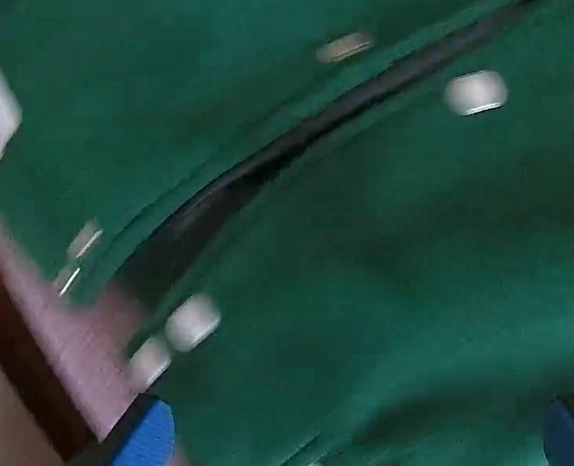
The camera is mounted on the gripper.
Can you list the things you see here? I can see a green garment with pale shiny fasteners and a dark opening, a pinkish surface beneath it, a dark brown strip at the lower left, and blue-and-black gripper tips at the bottom corners.
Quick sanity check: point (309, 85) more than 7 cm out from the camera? yes
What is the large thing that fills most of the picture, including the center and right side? It looks like a green garment, probably a jacket, with shiny snap-like fasteners.
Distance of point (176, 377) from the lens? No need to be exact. roughly 14 cm
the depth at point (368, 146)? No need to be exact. roughly 14 cm
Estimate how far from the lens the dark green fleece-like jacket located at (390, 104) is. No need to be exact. roughly 14 cm
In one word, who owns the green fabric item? Unknown
